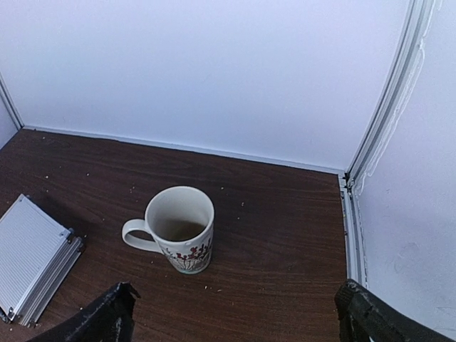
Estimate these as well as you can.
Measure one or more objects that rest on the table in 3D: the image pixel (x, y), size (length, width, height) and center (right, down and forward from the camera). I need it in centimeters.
- white mug: [179, 219]; [12.7, 8.9, 13.8]; [-7.8, 11.1, 35.2] cm

